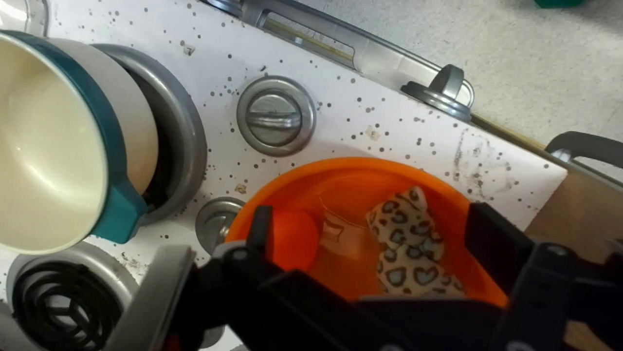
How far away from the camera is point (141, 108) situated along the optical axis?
220mm

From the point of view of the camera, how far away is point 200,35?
23.5 centimetres

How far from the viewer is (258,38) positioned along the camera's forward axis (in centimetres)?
22.9

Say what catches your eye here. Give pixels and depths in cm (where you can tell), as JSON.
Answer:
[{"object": "cream-and-teal pot", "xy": [53, 137], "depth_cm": 24.9}, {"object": "leopard-print toy", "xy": [409, 243], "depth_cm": 19.5}, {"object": "burner ring", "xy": [192, 139]}, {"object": "orange bowl", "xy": [340, 183], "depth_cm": 22.3}]

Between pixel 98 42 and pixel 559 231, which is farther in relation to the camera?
pixel 98 42

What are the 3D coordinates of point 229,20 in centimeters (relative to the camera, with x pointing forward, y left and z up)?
(22.9, 5.2, 9.9)

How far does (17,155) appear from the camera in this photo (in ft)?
0.811

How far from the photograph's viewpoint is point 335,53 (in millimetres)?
350

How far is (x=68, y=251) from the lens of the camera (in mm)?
294

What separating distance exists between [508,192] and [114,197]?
236 mm

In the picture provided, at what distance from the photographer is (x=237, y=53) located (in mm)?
234

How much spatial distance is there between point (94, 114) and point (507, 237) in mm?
193

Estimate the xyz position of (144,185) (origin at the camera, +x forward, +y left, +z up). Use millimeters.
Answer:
(236, 110, -7)

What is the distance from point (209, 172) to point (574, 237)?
0.762 feet

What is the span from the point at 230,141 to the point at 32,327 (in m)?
0.261

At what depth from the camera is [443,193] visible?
0.586ft

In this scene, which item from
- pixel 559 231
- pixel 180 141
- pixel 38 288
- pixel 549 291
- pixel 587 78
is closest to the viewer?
pixel 549 291

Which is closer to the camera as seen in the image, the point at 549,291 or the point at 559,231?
the point at 549,291
